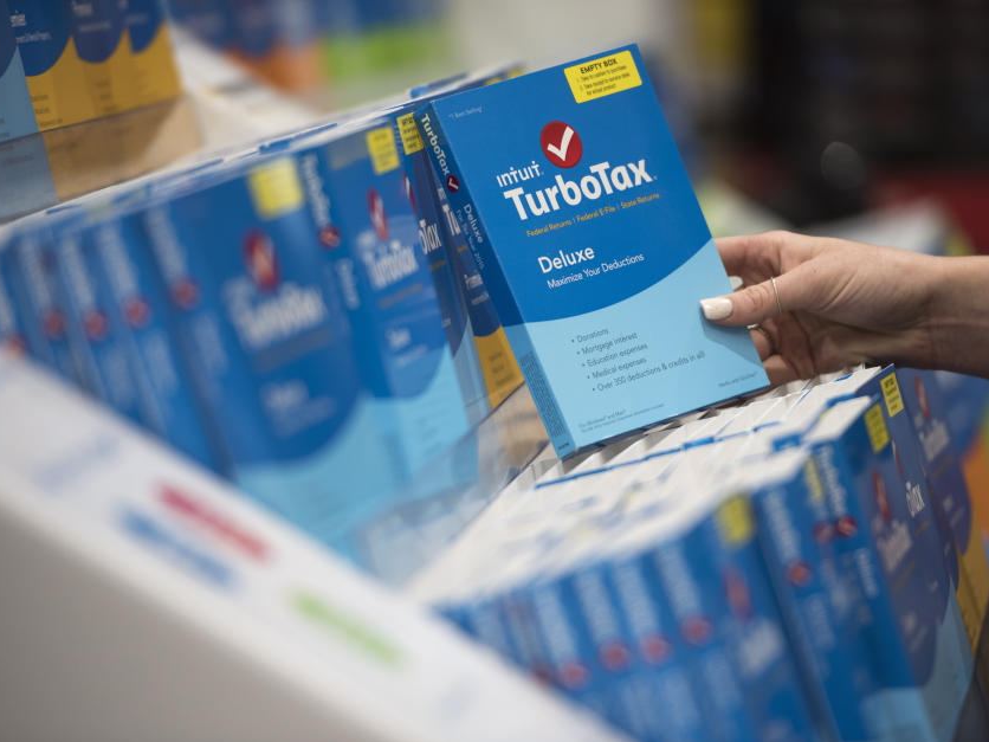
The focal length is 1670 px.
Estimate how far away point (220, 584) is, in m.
0.646
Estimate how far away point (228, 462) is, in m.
0.684
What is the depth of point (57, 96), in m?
0.846
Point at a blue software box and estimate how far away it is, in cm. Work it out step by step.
Pixel: (592, 245)
Opposite edges: (517, 78), (666, 415)
Span in pixels = √((666 - 517)² + (415 - 78)²) = 368 px
Actual span ≈ 19.0 cm
Distance = focal length × actual span / span in pixels = 1670 × 19.0 / 368 = 86.2 cm
